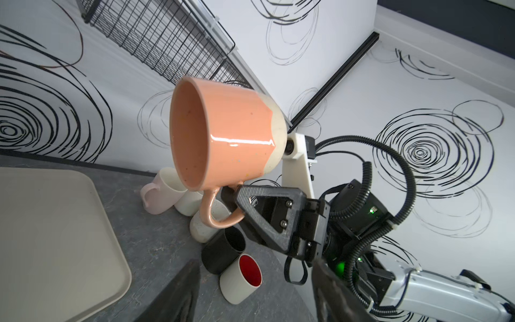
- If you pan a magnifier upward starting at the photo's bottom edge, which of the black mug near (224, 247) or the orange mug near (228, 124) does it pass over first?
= the black mug
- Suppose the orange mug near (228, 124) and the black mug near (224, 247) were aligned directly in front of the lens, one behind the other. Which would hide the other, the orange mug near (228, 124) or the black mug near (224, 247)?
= the orange mug
